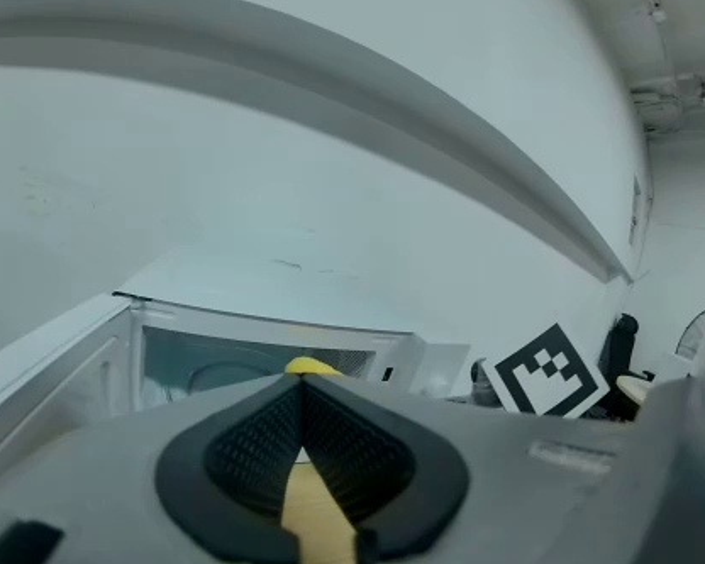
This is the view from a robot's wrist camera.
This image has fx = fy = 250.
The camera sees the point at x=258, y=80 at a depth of 47.4 cm.
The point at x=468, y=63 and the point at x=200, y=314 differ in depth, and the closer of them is the point at x=200, y=314.
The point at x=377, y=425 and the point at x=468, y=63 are 80.7 cm apart.
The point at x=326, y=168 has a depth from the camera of 59.8 cm.
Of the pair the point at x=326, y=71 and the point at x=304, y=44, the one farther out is the point at x=326, y=71.
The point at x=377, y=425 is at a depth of 7.5 cm.
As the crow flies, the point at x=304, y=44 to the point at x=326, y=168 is 30.0 cm.
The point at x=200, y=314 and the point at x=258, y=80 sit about 58.1 cm from each other.
